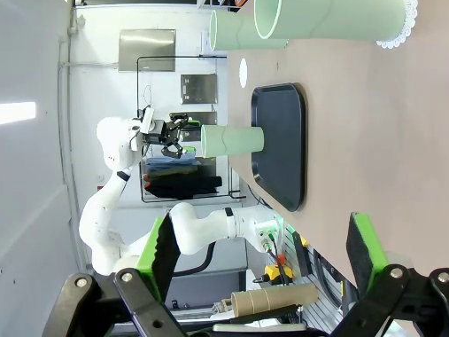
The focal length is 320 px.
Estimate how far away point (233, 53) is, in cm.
117.5
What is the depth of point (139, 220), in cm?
429.8
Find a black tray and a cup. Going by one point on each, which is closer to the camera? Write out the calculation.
Black tray: pixel (277, 105), depth ≈ 73.0 cm
Cup: pixel (303, 0), depth ≈ 27.8 cm
Comparison: 27.8 < 73.0
Closer: cup
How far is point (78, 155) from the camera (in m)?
4.059
